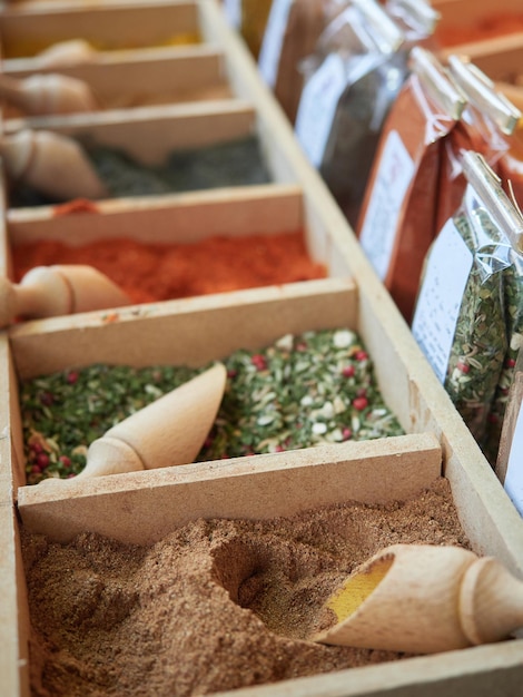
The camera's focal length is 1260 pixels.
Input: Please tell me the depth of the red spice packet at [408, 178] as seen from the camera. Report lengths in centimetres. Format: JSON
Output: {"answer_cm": 72.6}
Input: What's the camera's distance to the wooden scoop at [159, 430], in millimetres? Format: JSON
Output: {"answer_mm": 655}
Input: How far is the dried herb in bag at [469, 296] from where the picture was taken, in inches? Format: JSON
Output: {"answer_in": 25.0}
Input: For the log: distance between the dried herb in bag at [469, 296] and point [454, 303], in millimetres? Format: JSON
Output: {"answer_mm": 15}
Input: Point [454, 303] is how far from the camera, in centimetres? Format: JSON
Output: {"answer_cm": 64.9}
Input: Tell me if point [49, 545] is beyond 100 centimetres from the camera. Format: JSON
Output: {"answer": false}
